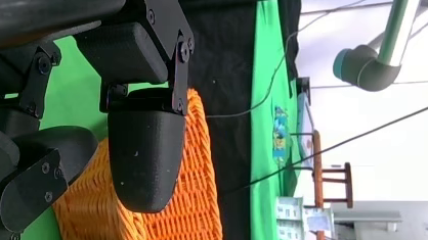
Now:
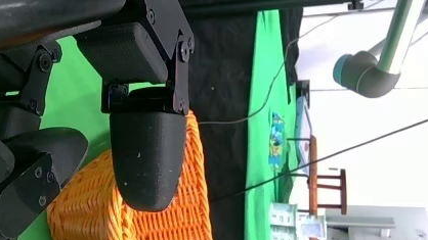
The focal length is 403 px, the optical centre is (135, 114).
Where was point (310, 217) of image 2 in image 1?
[317, 210]
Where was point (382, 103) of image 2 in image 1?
[383, 98]
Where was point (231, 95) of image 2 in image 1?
[233, 88]
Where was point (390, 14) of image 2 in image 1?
[388, 7]
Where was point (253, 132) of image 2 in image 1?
[256, 124]
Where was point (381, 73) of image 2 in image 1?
[381, 65]
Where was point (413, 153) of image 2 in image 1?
[416, 147]
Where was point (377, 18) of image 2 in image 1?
[374, 13]
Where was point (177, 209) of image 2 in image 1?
[184, 195]
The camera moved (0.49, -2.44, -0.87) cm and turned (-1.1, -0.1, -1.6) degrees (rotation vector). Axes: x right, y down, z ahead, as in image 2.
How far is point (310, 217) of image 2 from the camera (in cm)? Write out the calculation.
Same point in image 1: (317, 210)
Lens distortion: small
With the camera's turn undone = (317, 210) rotated by (1.1, 0.1, 1.6) degrees = (314, 207)
Disparity in y = 207 - 217 = -10 px
Pixels from centre = 207 - 114 = 93 px
Depth = (focal length * move down - pixels from centre * move ahead) / disparity = (403 * (-2.44) - 93 * (-0.87)) / (-10) = (-983.32 - (-80.91)) / (-10) = -902.41 / (-10) = 90.2 cm
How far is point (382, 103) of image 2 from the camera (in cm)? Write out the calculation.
Same point in image 1: (383, 98)
Lens distortion: small
With the camera's turn undone = (383, 98) rotated by (1.1, 0.1, 1.6) degrees = (385, 97)
Disparity in y = 97 - 103 = -6 px, too small to triangulate
Depth by eye ≈ 167.1 cm
